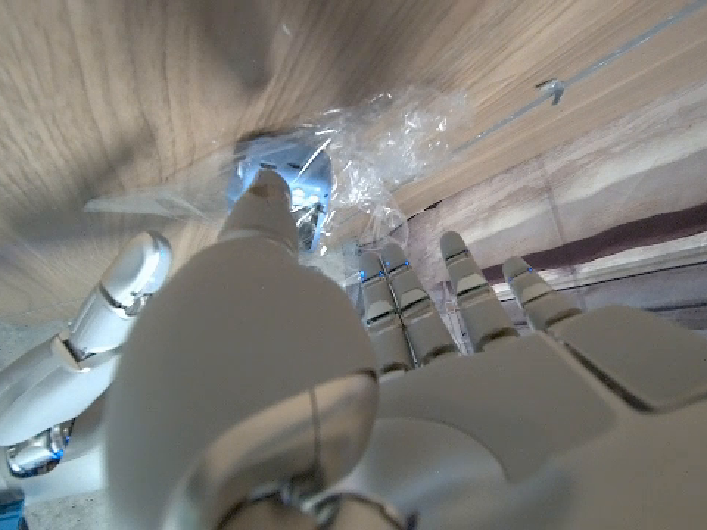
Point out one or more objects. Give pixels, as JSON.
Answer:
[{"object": "blue spool", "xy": [276, 165]}]

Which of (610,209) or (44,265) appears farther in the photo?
(610,209)

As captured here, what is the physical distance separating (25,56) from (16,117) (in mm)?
34

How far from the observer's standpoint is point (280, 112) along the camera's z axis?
17.8 centimetres

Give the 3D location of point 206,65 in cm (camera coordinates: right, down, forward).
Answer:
(-5.4, -6.9, 13.2)

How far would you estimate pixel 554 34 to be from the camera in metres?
0.18

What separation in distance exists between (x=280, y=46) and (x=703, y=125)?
50.5 cm

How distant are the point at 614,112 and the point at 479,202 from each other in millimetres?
271

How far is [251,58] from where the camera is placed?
134 mm

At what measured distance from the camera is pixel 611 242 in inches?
17.82

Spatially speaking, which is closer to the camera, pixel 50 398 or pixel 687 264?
pixel 50 398

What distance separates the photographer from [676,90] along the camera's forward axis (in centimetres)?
37.1

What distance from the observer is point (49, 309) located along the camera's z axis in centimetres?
55.4

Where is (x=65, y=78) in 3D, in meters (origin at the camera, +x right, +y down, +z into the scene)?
(-0.095, -0.057, 0.122)

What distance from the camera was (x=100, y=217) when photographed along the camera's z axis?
249mm

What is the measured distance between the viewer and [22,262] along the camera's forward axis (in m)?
0.30

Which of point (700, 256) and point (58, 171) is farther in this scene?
point (700, 256)

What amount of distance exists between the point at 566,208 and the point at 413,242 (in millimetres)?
385
